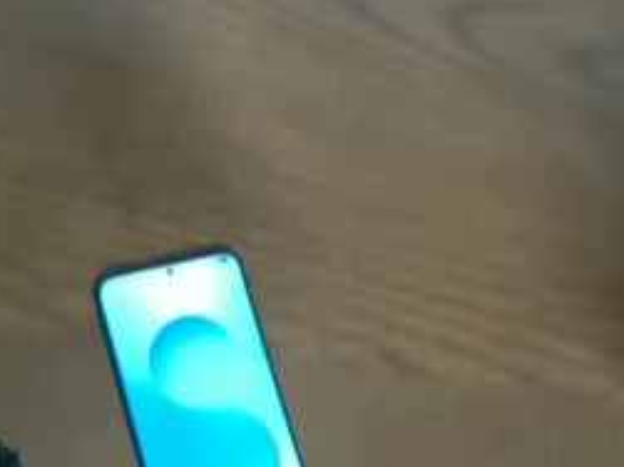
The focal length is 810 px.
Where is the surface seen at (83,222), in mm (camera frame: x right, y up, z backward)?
(-111, 5, -402)

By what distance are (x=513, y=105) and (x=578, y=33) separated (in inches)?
3.98

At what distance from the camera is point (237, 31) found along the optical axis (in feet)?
1.553

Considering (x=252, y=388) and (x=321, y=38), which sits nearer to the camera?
(x=252, y=388)

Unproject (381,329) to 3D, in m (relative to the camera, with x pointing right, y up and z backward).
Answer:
(0.039, -0.053, -0.448)

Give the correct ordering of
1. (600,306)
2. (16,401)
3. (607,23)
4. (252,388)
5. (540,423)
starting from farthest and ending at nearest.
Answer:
(607,23)
(600,306)
(540,423)
(252,388)
(16,401)

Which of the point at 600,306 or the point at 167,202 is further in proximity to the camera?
the point at 600,306

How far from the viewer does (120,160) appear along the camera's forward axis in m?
0.419

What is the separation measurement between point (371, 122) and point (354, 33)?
2.42 inches

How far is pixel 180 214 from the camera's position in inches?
16.64

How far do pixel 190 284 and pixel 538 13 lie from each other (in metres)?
0.342

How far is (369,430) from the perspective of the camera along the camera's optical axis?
0.425 meters

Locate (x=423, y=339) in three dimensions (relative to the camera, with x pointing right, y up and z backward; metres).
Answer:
(0.064, -0.060, -0.456)

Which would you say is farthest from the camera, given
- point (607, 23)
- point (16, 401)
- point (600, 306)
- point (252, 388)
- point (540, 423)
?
point (607, 23)

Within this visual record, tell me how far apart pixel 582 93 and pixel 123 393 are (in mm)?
386

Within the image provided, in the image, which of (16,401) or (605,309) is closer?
(16,401)

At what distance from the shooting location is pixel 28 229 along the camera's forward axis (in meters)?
0.390

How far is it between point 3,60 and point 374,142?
0.683 ft

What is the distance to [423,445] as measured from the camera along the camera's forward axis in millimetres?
435

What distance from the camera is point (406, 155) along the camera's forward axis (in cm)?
49.3

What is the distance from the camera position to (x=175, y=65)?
0.449 m

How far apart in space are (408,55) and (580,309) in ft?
0.644

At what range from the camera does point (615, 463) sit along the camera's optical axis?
482 millimetres
